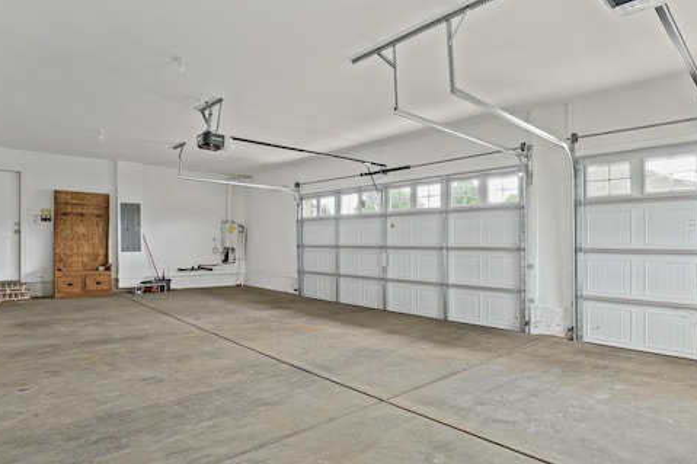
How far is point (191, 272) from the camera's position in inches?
432

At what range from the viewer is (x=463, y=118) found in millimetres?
6365

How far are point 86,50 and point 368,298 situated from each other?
5847 millimetres

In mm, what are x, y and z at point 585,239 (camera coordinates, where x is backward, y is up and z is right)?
(-5317, -103, 3043)

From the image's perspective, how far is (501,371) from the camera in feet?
13.2

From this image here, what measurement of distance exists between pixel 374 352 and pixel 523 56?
345cm

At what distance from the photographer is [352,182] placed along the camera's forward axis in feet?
28.2

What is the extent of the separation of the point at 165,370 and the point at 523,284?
4680 millimetres

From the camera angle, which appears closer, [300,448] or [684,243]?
[300,448]

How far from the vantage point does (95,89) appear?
5131mm

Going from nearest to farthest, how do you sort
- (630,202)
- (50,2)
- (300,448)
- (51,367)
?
1. (300,448)
2. (50,2)
3. (51,367)
4. (630,202)

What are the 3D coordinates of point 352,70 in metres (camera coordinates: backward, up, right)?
(-4.56, 1.72, 0.05)

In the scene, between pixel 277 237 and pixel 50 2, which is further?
pixel 277 237

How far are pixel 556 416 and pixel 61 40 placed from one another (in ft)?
17.1

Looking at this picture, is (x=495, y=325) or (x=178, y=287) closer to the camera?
(x=495, y=325)

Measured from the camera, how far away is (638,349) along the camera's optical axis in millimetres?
4848

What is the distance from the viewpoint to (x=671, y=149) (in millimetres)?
4722

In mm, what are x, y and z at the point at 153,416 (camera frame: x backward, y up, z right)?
(-2953, -1335, -1401)

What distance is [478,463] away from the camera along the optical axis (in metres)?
2.33

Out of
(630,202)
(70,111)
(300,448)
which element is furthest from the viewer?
(70,111)

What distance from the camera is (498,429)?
2749 mm

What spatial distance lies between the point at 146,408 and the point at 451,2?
3.84m

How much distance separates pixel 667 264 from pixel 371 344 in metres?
3.52
